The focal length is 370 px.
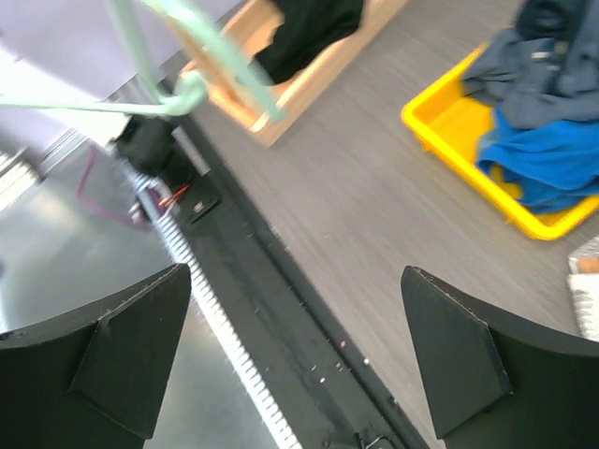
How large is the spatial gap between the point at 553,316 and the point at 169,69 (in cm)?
79.7

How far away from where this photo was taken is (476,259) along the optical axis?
0.462 metres

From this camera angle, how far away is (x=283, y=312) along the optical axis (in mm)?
514

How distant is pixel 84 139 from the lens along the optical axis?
767mm

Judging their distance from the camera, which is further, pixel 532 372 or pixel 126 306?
pixel 126 306

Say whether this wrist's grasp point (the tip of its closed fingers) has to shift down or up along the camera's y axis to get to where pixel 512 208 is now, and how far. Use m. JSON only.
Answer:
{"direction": "up", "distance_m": 0.036}

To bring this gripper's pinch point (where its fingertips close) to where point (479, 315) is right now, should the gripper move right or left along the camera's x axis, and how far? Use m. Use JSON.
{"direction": "right", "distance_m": 0.046}

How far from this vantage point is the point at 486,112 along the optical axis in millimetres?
520

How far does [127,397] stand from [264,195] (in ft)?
1.652

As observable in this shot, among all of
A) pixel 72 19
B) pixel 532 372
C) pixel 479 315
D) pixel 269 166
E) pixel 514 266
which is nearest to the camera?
pixel 532 372

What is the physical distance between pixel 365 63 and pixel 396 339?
0.448 meters

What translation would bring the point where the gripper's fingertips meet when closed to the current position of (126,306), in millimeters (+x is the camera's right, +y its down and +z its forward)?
(-42, 3, -55)

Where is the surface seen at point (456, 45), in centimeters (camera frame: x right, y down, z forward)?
(24.7, -28.5, 57.8)

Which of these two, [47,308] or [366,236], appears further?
[47,308]

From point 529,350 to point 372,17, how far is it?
0.655 m

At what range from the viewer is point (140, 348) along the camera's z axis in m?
0.103

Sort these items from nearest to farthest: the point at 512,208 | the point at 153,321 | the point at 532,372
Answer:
the point at 532,372 → the point at 153,321 → the point at 512,208

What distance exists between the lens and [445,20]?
1.972ft

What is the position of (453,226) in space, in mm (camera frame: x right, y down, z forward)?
(202, 4, 484)

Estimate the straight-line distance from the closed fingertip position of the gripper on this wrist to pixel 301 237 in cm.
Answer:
39.7

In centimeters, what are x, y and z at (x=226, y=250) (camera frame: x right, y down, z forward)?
(-11.8, 4.1, 57.6)

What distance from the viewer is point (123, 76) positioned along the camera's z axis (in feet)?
2.558

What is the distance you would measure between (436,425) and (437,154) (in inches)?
17.50

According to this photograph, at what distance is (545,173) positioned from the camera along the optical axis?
1.342 ft

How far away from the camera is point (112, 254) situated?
0.641 m

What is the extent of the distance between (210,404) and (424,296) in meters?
0.473

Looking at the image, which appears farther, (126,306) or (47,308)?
(47,308)
